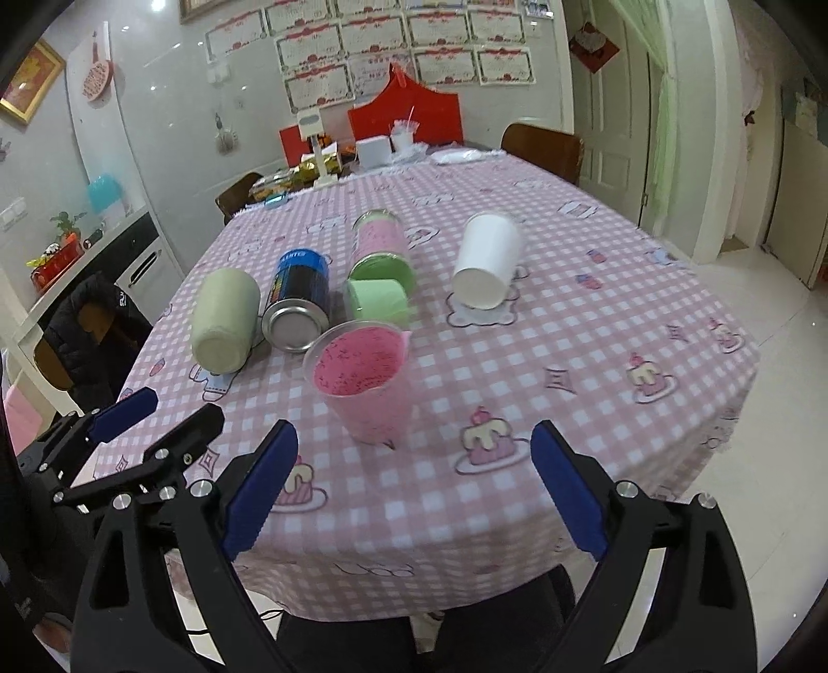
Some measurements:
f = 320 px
Estimate depth: the white paper cup near (x=490, y=248). I need it in mm. Tell me briefly.
=> 286 mm, roughly.
Is the white paper cup near (x=490, y=248)'s width bigger than 100 mm?
=> No.
Depth-wise, the pink cup near (x=357, y=363) or the green cup near (x=369, y=300): which comes first? Answer in a sentence.
=> The pink cup is nearer the lens.
